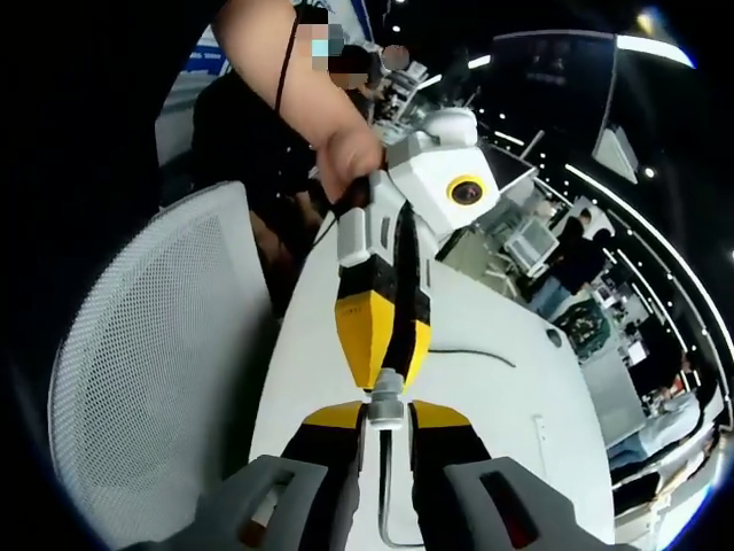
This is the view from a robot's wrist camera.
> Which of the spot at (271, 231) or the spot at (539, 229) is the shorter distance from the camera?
spot at (271, 231)
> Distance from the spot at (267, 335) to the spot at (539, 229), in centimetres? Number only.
287.1
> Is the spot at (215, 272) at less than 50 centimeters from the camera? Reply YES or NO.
YES
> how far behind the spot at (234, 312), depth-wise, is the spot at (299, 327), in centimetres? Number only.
4.4
